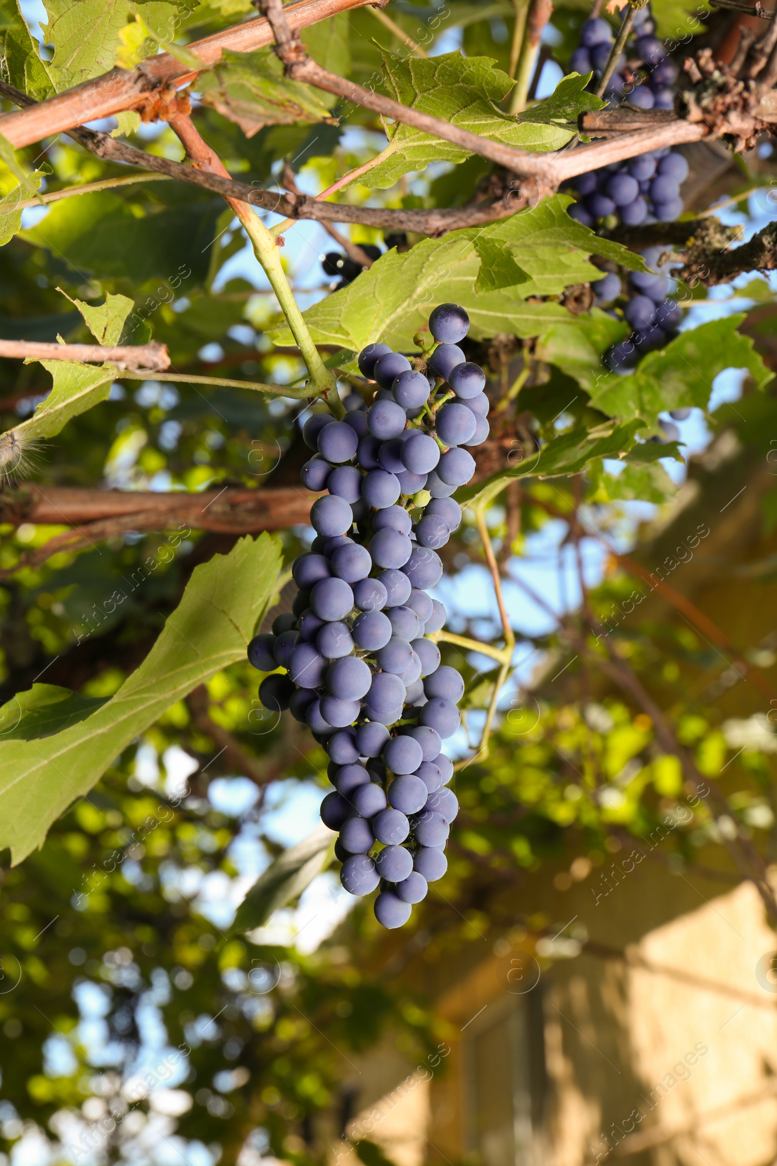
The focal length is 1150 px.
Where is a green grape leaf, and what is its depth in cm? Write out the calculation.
Pixel: (457, 282)
Edges: (275, 335), (624, 248)
Size in pixels = √((624 - 275)² + (335 - 248)²) = 360 px
Real size ≈ 12.6 cm
Depth = focal length · real size / size in pixels = 1150 · 12.6 / 360 = 40.2 cm
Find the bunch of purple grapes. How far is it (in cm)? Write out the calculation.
Pixel: (383, 611)
Edges: (379, 919), (434, 308)
Size in pixels = √((434 - 379)² + (919 - 308)²) = 613 px
Real size ≈ 19.2 cm
Depth = focal length · real size / size in pixels = 1150 · 19.2 / 613 = 36.0 cm
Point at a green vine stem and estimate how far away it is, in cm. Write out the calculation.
Pixel: (268, 265)
Edges: (184, 113), (343, 417)
Size in pixels = √((343 - 184)² + (417 - 113)²) = 343 px
Real size ≈ 10.4 cm
Depth = focal length · real size / size in pixels = 1150 · 10.4 / 343 = 34.9 cm
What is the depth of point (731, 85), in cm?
34.1
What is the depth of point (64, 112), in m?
0.303
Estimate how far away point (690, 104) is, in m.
0.342
